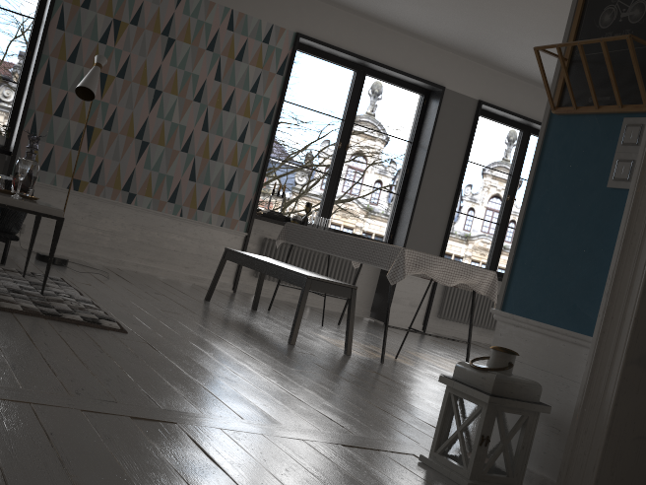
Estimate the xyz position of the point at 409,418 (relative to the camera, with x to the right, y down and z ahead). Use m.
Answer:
(0.39, 0.81, 4.02)

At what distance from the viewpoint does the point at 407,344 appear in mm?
7671

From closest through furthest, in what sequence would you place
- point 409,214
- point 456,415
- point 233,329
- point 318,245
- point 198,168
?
point 456,415 → point 233,329 → point 318,245 → point 198,168 → point 409,214

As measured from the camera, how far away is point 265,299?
868cm

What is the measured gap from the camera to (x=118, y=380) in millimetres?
3251

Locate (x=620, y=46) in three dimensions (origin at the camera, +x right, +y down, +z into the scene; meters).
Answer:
(1.10, -0.72, 3.25)

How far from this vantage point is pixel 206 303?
6852mm

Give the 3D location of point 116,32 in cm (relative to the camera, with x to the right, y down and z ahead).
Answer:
(-185, -189, 775)

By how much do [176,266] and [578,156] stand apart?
18.0ft

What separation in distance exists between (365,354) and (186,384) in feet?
9.14

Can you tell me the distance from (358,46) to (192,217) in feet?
8.05

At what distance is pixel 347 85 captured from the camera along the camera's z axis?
43.5 m

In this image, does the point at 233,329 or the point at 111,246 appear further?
the point at 111,246

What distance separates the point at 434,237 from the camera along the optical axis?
9555 mm

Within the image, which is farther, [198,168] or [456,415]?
[198,168]

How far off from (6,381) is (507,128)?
47.4 m

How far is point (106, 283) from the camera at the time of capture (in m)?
6.44

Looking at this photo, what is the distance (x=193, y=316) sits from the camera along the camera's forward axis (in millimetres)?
5770

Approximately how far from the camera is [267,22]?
8390mm

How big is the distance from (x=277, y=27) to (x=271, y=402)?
561cm

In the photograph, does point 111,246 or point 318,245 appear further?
point 111,246

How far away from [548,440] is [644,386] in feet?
1.32

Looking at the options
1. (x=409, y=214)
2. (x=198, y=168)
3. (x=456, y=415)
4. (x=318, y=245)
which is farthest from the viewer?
(x=409, y=214)
